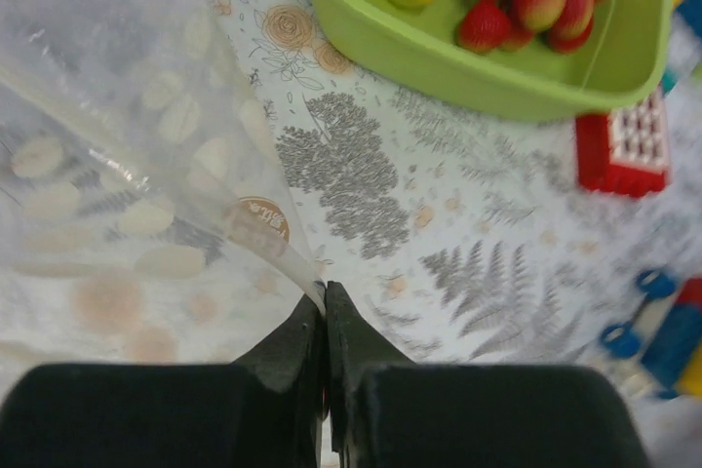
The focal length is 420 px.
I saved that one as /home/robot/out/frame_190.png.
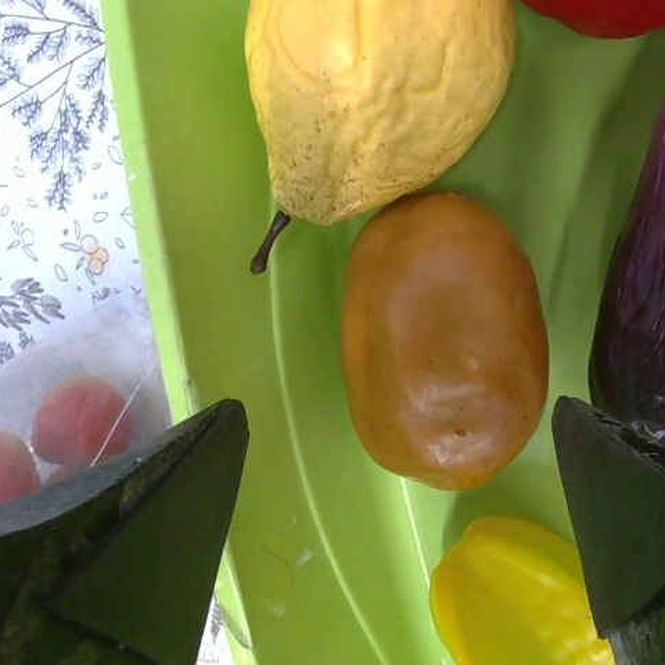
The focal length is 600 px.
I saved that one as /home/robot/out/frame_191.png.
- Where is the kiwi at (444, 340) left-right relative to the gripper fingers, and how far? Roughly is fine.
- right: 12 mm
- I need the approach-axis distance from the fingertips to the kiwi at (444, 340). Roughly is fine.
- 20 mm
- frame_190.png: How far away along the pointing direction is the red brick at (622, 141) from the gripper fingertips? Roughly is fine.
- 200 mm
